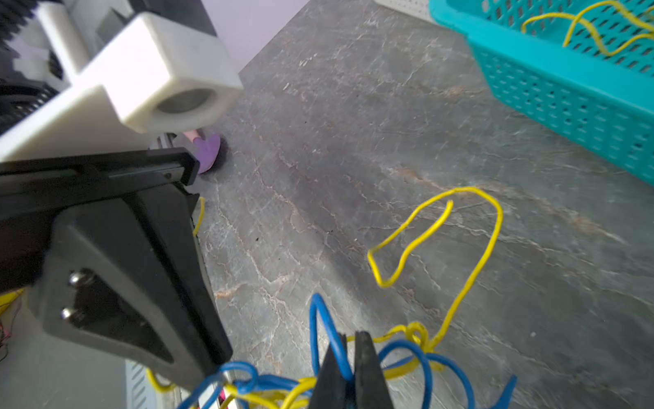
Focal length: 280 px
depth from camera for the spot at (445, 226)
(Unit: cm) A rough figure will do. roughly 23 centimetres
